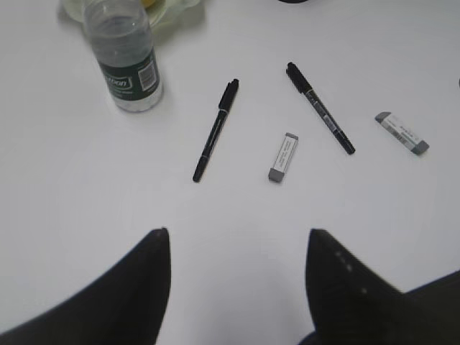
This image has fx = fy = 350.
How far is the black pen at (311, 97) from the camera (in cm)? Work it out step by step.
Real size ≈ 13.6 cm
Edge pixels: (287, 65), (353, 152)
Size in pixels = √((353 − 287)² + (152 − 65)²) = 109 px
Depth = focal length × real size / size in pixels = 350 × 13.6 / 109 = 43.7 cm
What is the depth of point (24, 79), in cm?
42.5
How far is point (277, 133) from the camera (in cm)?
40.6
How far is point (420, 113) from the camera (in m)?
0.428
